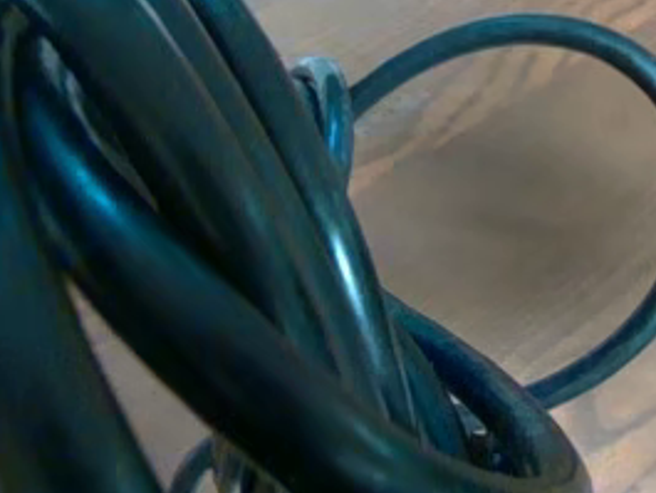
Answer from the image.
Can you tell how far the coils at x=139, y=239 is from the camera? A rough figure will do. 7 centimetres
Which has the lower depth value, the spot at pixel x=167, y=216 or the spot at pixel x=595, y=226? the spot at pixel x=167, y=216
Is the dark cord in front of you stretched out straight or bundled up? Bundled up in loops
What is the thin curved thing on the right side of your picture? It is a loop of dark cable.
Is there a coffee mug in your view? No, I don't see a coffee mug.
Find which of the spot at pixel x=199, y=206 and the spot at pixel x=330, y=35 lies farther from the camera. the spot at pixel x=330, y=35
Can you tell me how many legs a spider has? Eight legs
